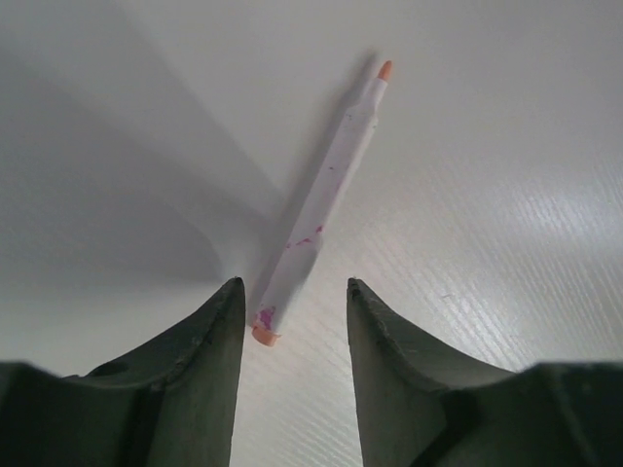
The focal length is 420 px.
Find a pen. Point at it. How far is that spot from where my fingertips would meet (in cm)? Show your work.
Where the fingertips would meet: pixel (295, 284), depth ≈ 14.9 cm
Pen: pixel (356, 128), depth ≈ 15.0 cm
Forward = object depth - fingertip depth = 15.0 - 14.9 = 0.1 cm
Right of the fingertips ≈ 2.2 cm
Down from the fingertips ≈ -5.6 cm
Distance = √(forward² + right² + down²) = √(0.1² + 2.2² + (-5.6)²) = 6.0 cm
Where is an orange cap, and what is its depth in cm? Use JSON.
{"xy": [265, 336], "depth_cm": 16.2}
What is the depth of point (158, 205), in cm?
13.8
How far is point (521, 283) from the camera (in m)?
0.209
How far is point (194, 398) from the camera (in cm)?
7.1
